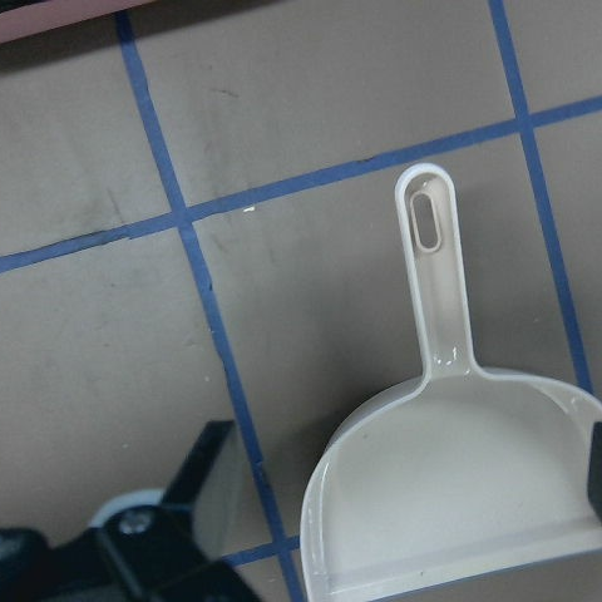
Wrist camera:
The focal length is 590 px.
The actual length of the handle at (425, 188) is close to 14.6 cm.
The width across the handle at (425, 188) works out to 3.6 cm.
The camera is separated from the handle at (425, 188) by 39.2 cm.
